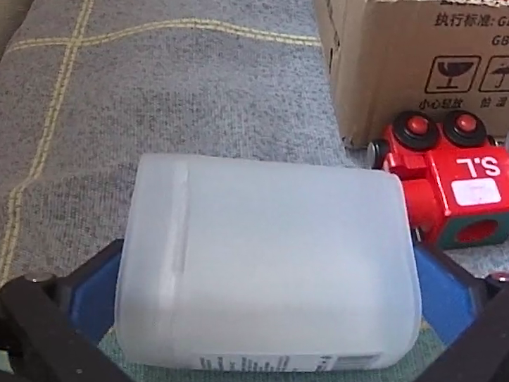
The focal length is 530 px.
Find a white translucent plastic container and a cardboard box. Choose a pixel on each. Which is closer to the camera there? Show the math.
White translucent plastic container: pixel (247, 263), depth ≈ 12.5 cm
Cardboard box: pixel (412, 34), depth ≈ 17.7 cm
Depths: 12.5 < 17.7
Answer: white translucent plastic container
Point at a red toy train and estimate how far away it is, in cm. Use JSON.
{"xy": [466, 193], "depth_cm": 17.7}
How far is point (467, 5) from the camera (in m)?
0.170
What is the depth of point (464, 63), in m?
0.189
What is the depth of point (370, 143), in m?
0.207
